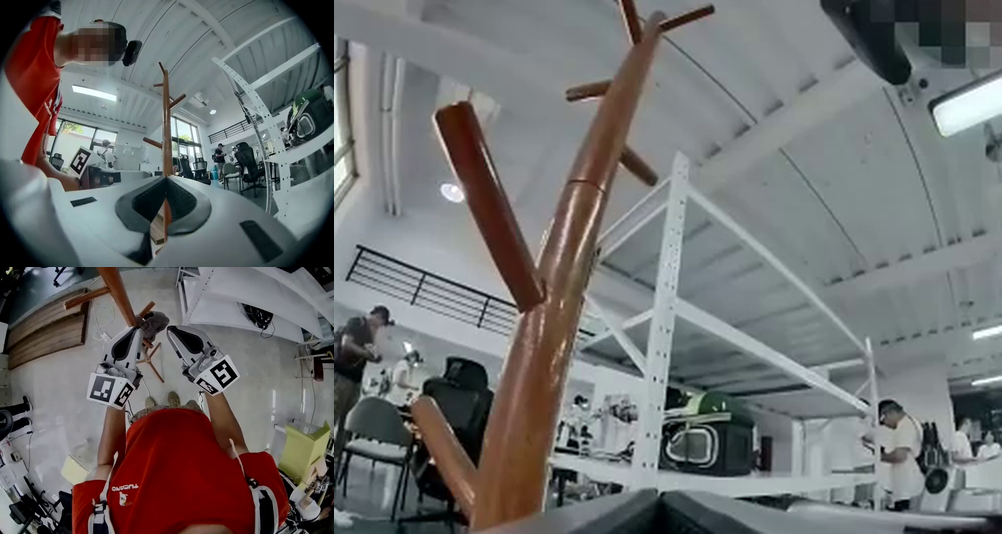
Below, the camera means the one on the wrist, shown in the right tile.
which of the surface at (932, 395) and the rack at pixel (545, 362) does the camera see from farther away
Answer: The surface at (932, 395)
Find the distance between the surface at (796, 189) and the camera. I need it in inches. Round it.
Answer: About 88 inches
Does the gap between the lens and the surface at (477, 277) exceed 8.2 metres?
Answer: No
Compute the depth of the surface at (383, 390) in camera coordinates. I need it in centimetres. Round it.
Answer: About 308 centimetres
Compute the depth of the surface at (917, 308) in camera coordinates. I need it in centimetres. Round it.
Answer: About 324 centimetres
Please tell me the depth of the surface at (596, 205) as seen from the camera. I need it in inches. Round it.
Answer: About 8 inches
